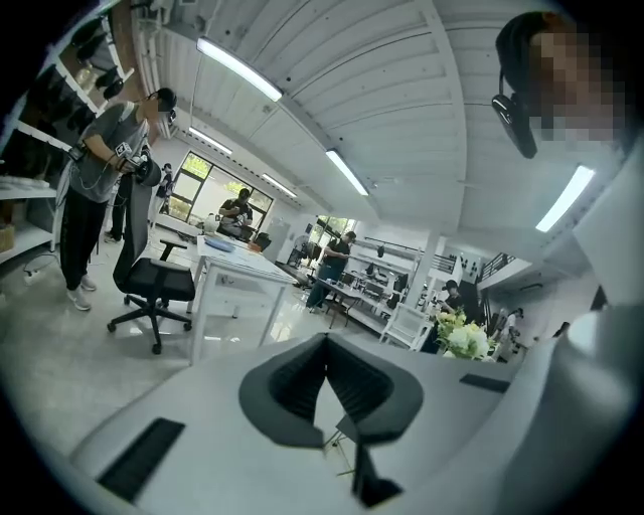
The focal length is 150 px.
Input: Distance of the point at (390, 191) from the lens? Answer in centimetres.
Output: Around 285.5 cm.
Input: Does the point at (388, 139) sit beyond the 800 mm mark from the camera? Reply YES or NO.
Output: YES.
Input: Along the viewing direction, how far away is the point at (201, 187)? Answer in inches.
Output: Around 144.7 in.
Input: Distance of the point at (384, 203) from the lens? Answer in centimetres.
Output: Around 341.7 cm.
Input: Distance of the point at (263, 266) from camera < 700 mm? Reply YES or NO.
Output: NO.
